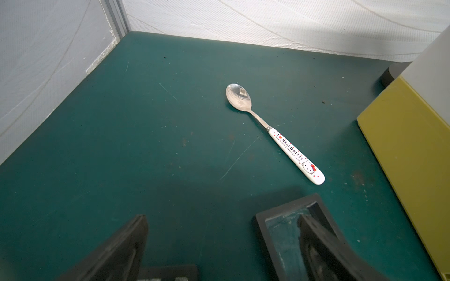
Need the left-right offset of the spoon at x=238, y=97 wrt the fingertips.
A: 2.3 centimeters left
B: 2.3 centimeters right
B
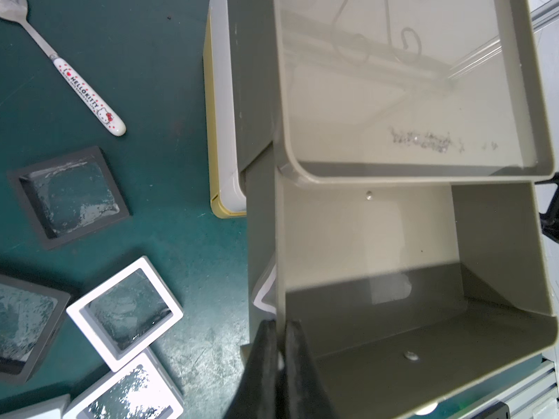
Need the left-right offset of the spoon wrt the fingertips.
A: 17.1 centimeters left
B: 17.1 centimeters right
A
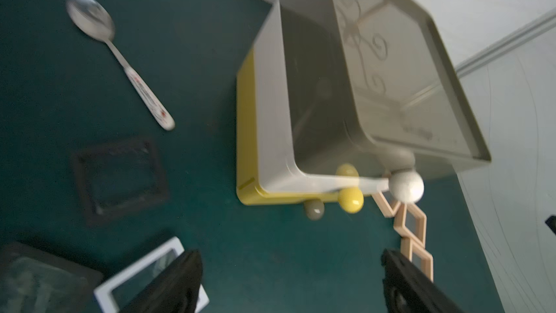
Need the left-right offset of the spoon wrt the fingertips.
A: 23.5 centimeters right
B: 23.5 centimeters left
B
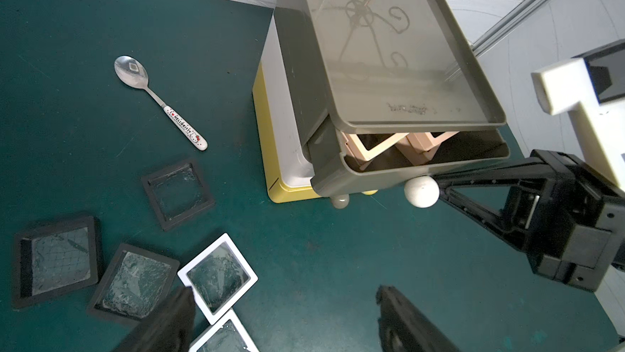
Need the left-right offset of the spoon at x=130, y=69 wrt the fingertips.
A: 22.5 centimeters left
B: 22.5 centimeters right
A
